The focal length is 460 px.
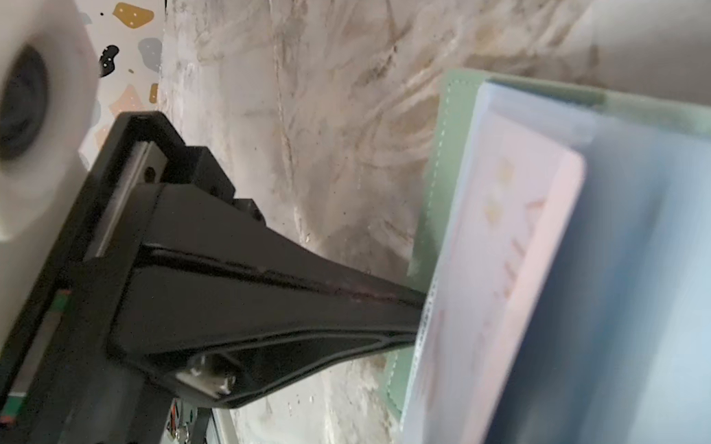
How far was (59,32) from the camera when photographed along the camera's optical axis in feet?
0.255

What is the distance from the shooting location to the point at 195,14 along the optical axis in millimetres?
388

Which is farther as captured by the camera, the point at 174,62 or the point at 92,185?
the point at 174,62

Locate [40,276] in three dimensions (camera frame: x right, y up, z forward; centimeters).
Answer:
(-8.2, -1.3, 12.7)

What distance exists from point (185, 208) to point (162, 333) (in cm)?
3.4

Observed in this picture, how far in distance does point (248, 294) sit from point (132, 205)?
43 millimetres

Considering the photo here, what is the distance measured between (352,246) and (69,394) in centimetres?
10.0

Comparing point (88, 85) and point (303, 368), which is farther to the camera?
point (303, 368)

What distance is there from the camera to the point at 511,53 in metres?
0.115

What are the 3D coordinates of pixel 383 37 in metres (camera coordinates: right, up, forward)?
(0.011, 0.062, 0.163)

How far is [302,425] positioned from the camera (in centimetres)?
21.9

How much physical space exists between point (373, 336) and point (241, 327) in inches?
1.45

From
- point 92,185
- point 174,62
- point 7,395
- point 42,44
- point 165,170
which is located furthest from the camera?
point 174,62

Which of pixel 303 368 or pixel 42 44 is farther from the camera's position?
pixel 303 368

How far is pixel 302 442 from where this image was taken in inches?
8.62

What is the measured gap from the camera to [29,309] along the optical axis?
0.123m

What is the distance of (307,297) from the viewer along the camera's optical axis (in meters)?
0.127

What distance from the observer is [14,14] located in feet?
0.228

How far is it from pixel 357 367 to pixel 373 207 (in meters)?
0.058

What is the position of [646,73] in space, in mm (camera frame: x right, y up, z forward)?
(58, 27, 87)

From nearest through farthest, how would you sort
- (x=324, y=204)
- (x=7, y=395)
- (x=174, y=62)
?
1. (x=7, y=395)
2. (x=324, y=204)
3. (x=174, y=62)

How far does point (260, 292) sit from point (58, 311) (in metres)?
0.049

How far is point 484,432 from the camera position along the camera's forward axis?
75 mm
